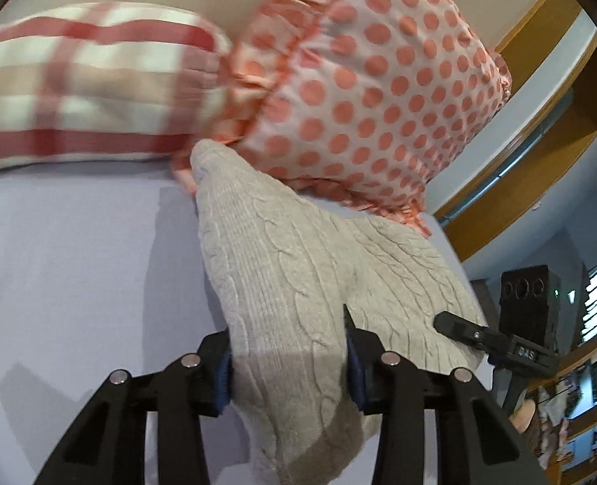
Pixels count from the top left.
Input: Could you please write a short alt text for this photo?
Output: A robot gripper holds a cream cable-knit cloth over a bed with patterned pillows.
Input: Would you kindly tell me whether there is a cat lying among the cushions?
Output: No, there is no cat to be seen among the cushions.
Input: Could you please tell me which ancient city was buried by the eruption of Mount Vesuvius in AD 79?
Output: Pompeii was buried by that eruption, along with nearby towns such as Herculaneum.
Input: The orange polka-dot pillow near column 374, row 86 to the surface at column 307, row 75, how far?
Output: about 81mm
Input: What's the spatial distance between the surface at column 391, row 104 and the surface at column 284, row 256?
Output: about 267mm
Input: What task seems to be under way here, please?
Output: The robot seems to be handling a piece of knitwear, perhaps to fold or move it.
Input: depth of the orange polka-dot pillow near column 374, row 86
Output: about 241mm
